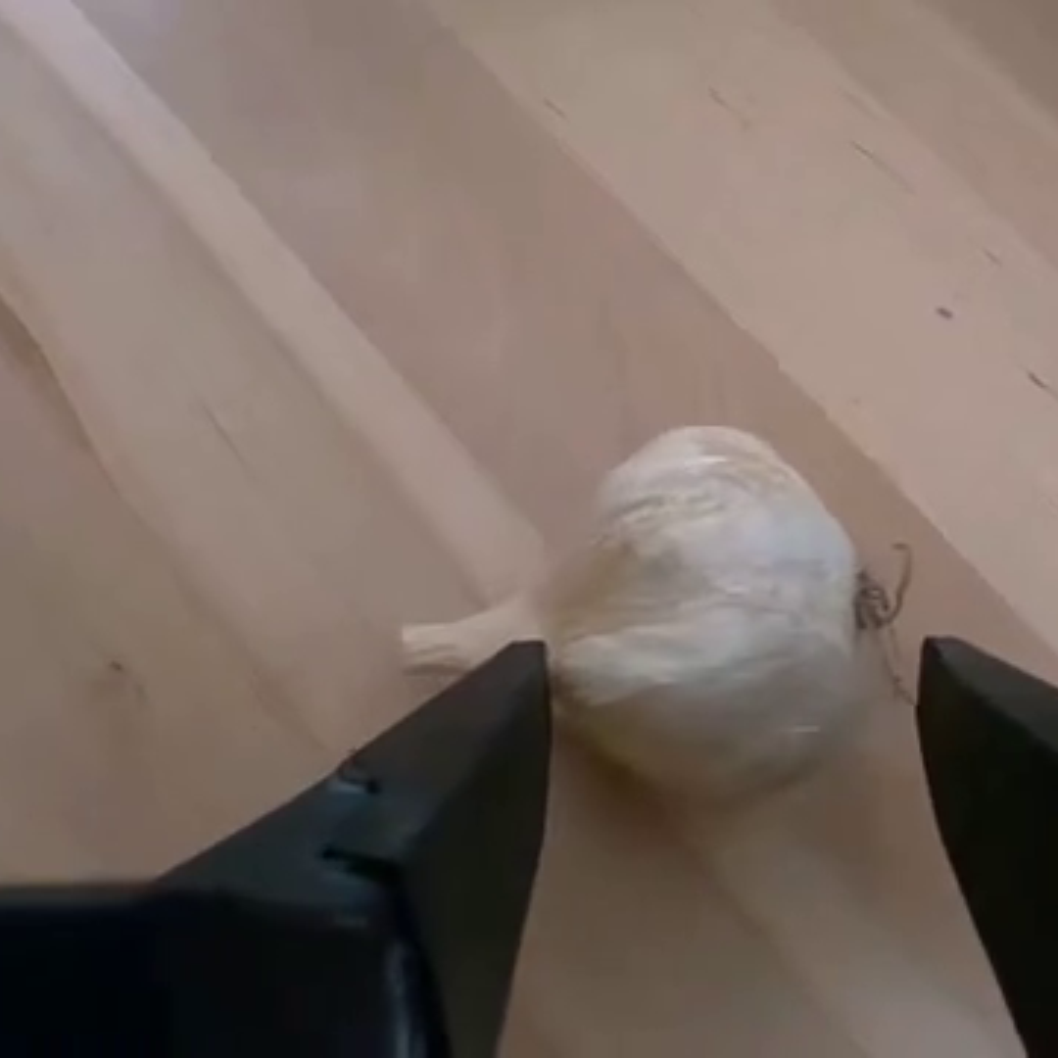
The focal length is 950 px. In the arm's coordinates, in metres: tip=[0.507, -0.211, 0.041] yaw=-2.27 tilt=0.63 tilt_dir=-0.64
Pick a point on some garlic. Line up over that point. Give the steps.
Garlic: at (712, 612)
Going straight down, the gripper lands at: (725, 701)
Offset right in the image ~ -0.001 m
Offset up in the image ~ 0.011 m
Image right, in the arm's axes = (cos(yaw), sin(yaw)) = (cos(-2.27), sin(-2.27)) = (-0.644, -0.765)
Image up, in the arm's axes = (-sin(yaw), cos(yaw)) = (0.765, -0.644)
Move = offset right * image right + offset up * image up = -0.001 * (-0.644, -0.765) + 0.011 * (0.765, -0.644) = (0.009, -0.006) m
Target = tip + move = (0.507, -0.211) + (0.009, -0.006) = (0.516, -0.217) m
Length of the move = sqrt(0.009**2 + (-0.006)**2) = 0.011 m
Lined up before moving (within 0.02 m)? 0.011 < 0.02, so yes
